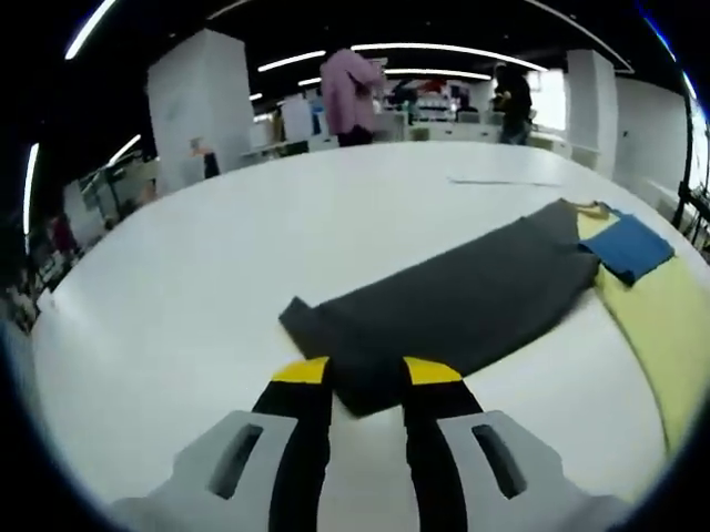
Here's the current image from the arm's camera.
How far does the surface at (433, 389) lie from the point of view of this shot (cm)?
approx. 7.4 centimetres

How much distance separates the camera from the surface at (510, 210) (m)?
approx. 0.281 metres

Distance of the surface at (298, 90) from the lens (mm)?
approx. 4350 millimetres

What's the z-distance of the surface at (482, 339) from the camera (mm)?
approx. 131 millimetres

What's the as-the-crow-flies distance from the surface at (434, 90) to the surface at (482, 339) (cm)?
approx. 624.5 centimetres

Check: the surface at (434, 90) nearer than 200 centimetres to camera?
no

